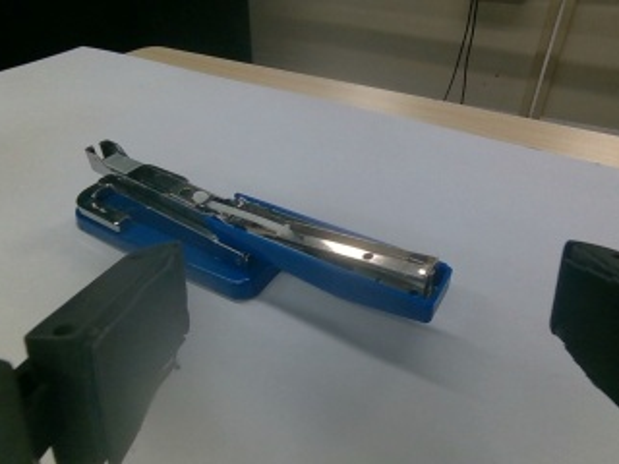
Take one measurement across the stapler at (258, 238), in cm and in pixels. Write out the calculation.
Actual size ~ 4.8 cm
Edges: (237, 298), (271, 203)
Apparent size = sqrt((271 - 237)**2 + (298 - 203)**2) = 101 px
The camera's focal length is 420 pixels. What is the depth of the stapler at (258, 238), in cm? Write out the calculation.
Distance = focal length * actual size / apparent size = 420 * 4.8 / 101 = 20.0 cm
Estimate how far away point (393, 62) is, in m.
1.37
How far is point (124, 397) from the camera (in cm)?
6.7
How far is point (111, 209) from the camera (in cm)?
23.2
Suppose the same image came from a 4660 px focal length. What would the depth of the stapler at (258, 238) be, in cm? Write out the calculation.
Distance = focal length * actual size / apparent size = 4660 * 4.8 / 101 = 221.5 cm
